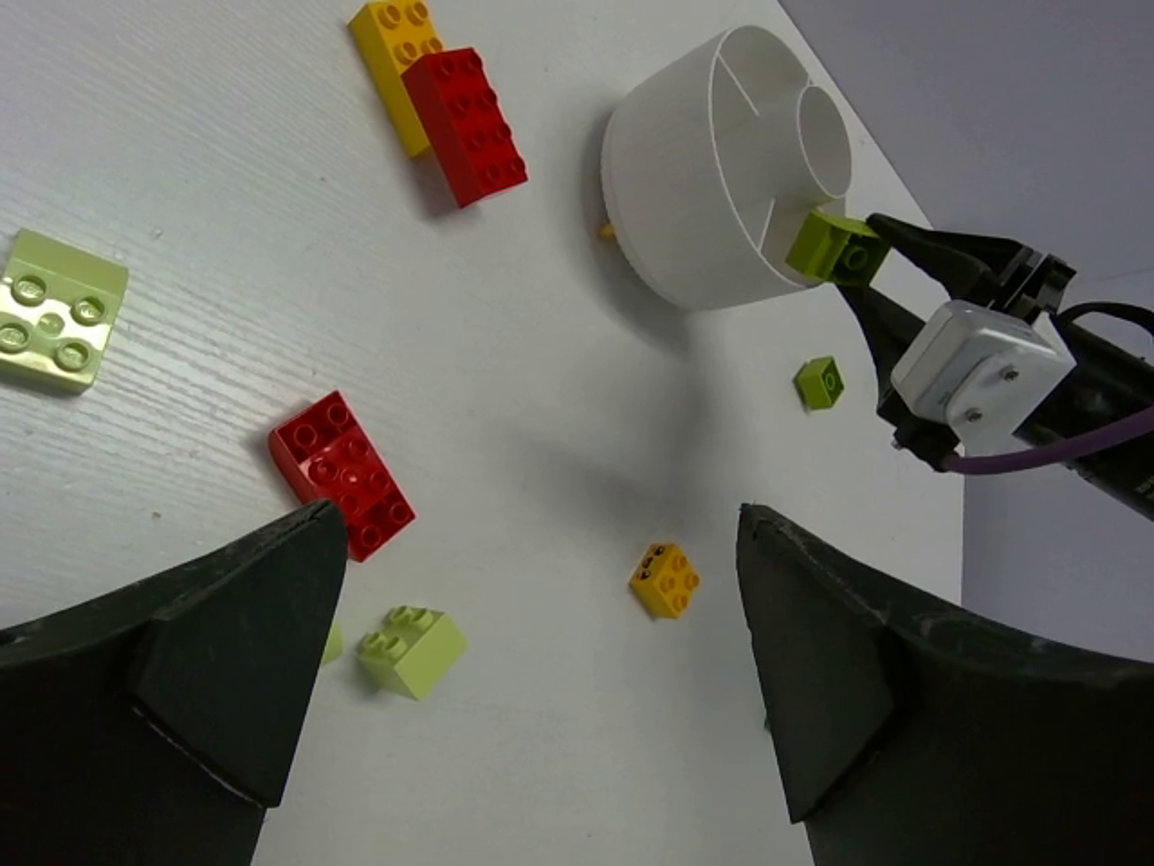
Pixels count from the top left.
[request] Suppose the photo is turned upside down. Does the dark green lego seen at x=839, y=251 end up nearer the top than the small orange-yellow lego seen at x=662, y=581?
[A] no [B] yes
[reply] [A]
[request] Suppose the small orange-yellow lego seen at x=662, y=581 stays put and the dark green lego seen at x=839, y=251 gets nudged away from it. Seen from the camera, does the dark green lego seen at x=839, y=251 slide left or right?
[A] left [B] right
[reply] [B]
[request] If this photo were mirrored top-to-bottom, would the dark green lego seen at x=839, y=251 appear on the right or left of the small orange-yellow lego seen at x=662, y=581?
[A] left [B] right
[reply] [B]
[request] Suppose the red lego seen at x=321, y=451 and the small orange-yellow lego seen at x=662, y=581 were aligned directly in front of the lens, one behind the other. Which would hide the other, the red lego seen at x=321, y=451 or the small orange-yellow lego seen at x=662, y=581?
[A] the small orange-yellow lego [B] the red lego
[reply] [B]
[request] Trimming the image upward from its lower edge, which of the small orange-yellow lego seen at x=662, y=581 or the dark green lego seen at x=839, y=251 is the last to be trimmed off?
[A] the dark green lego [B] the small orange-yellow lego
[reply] [A]
